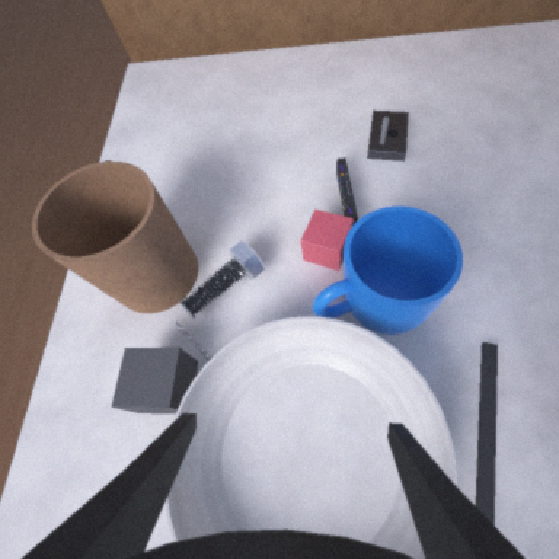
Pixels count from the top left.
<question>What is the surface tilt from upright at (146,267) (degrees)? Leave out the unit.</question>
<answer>2</answer>
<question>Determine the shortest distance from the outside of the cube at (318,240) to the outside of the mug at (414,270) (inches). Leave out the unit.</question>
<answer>0.3</answer>
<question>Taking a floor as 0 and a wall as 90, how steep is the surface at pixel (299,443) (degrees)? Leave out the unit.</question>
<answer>0</answer>
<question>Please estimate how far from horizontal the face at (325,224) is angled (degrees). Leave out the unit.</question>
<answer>0</answer>
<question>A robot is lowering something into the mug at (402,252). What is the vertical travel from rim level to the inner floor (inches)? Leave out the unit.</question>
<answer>2.5</answer>
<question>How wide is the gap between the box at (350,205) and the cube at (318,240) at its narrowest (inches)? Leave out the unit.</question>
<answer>0.3</answer>
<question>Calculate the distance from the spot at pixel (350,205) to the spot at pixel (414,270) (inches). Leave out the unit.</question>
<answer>3.1</answer>
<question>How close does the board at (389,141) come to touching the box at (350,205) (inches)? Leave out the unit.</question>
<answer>1.2</answer>
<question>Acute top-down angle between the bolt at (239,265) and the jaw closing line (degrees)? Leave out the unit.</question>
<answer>46</answer>
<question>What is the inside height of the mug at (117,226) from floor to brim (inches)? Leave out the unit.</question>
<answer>3.5</answer>
